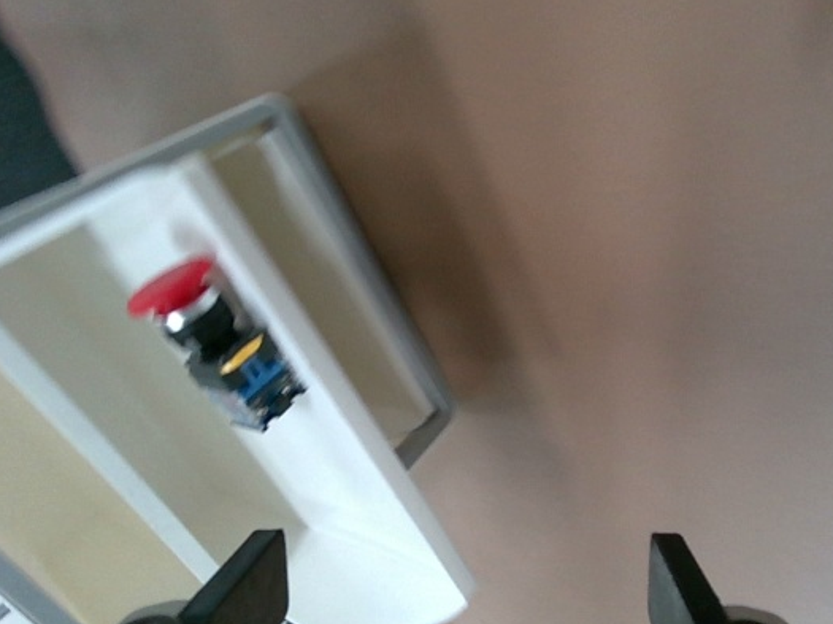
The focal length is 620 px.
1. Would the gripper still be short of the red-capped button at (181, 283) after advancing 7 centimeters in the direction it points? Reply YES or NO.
YES
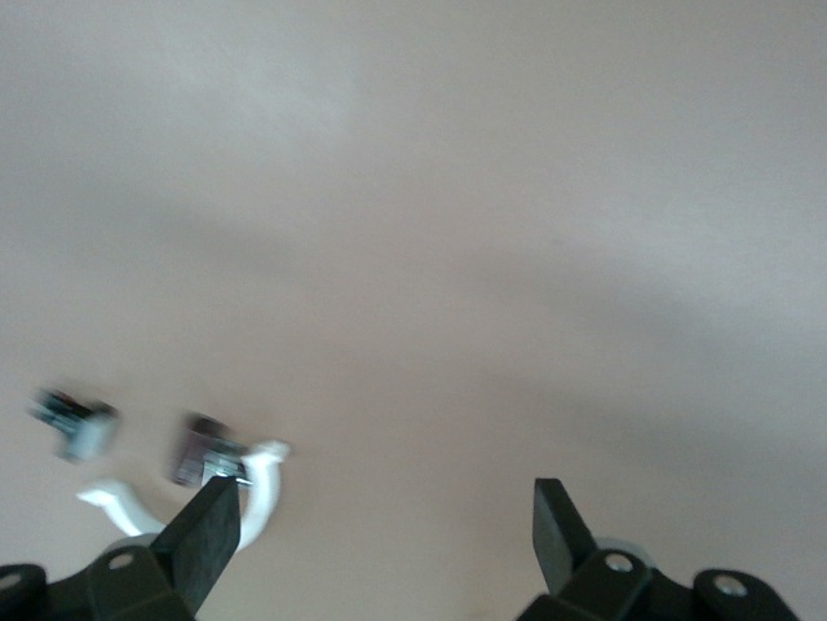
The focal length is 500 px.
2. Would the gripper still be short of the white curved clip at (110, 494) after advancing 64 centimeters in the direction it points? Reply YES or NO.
NO
